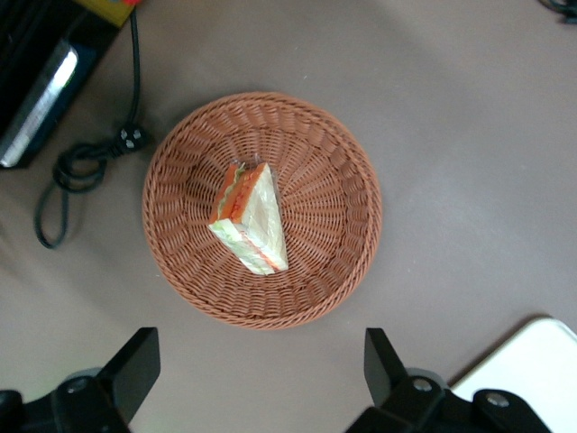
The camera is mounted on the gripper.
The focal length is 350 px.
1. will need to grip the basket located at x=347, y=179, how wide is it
0.288 m
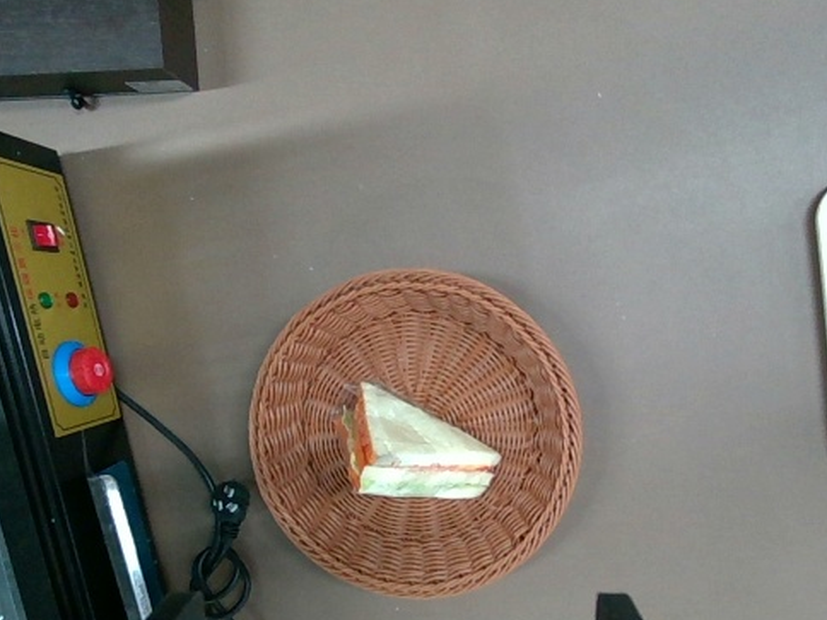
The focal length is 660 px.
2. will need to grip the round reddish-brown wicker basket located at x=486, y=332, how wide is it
0.289 m
